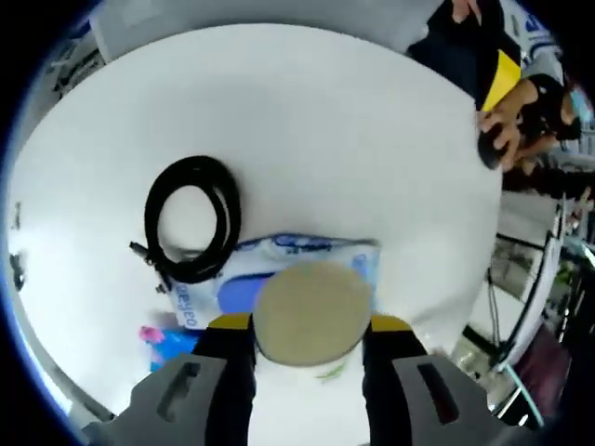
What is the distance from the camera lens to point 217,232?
153mm

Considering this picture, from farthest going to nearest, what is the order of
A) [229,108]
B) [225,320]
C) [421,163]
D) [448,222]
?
1. [448,222]
2. [421,163]
3. [229,108]
4. [225,320]

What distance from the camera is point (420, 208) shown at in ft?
0.657

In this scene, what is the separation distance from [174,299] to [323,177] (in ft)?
0.616

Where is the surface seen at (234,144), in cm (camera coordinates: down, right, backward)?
(-7.2, -6.4, -15.5)

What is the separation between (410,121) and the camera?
0.177 m

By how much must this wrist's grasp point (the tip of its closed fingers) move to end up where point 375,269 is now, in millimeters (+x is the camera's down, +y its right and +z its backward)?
(-11, 58, -61)

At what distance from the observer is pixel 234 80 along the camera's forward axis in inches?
5.53

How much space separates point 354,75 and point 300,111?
0.077 m

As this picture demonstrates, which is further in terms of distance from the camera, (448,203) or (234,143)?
(448,203)

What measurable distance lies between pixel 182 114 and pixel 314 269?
18.4 cm

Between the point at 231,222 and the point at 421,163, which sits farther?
the point at 421,163

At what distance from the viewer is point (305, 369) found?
7.1 cm

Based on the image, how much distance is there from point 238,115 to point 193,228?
0.111m

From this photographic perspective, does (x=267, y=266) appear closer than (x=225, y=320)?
No

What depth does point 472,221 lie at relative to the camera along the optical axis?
22.5cm

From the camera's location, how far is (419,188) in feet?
0.639

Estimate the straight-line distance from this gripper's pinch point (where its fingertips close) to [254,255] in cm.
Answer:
7.9

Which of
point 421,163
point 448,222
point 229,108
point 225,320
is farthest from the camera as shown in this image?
point 448,222

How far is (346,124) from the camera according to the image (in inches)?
6.60

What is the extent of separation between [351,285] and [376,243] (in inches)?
3.96

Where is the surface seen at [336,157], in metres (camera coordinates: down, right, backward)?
(-0.063, 0.027, -0.173)

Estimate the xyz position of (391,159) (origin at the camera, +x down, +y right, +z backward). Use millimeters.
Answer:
(-69, 88, -182)

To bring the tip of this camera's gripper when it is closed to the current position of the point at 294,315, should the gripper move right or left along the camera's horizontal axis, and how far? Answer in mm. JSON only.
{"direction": "left", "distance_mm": 18}

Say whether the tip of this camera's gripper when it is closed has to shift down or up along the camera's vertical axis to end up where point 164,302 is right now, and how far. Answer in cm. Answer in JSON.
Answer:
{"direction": "down", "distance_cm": 3.2}

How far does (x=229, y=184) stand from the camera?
0.155 metres

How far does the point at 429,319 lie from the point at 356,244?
208 mm
